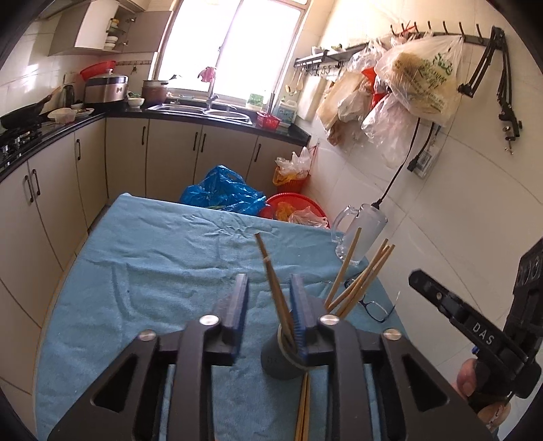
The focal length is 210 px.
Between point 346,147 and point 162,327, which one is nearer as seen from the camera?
point 162,327

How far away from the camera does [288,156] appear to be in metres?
1.39

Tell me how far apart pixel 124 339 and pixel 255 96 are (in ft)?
6.14

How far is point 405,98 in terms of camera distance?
0.42 metres

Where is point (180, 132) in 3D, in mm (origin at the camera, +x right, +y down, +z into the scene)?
(-571, -594, 1145)

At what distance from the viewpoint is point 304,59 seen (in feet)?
3.88

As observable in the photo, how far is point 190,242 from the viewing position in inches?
16.08

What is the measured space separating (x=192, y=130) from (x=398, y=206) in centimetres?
120.2

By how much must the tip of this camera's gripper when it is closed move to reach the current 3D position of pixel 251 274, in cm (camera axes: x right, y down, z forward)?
(-3.6, 5.7, 26.2)

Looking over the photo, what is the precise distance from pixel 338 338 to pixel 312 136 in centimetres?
139.7

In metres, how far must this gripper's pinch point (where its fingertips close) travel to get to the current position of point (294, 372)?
0.18

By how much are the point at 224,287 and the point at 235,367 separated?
0.14m

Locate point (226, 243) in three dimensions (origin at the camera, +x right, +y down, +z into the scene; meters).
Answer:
(-0.093, 0.038, 0.442)

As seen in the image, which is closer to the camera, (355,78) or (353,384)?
(353,384)

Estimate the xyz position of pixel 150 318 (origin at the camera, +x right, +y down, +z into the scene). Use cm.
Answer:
(-18.0, 13.9, 25.4)

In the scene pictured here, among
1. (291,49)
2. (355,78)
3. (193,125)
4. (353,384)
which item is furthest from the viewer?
(291,49)

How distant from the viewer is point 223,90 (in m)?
1.52

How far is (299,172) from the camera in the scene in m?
1.19

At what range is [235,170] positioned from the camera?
137.6 cm

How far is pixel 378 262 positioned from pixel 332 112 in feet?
3.01

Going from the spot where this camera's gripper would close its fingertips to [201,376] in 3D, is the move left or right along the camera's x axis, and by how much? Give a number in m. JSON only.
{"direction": "left", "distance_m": 0.022}

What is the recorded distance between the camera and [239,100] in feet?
5.24

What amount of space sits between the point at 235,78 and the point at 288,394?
78.83 inches

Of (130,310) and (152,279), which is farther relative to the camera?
(152,279)

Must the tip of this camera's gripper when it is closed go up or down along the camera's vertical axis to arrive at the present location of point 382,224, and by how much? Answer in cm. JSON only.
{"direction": "up", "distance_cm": 3.8}

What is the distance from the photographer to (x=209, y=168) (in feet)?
4.38

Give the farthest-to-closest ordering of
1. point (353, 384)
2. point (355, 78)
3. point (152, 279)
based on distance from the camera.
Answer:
point (355, 78), point (152, 279), point (353, 384)
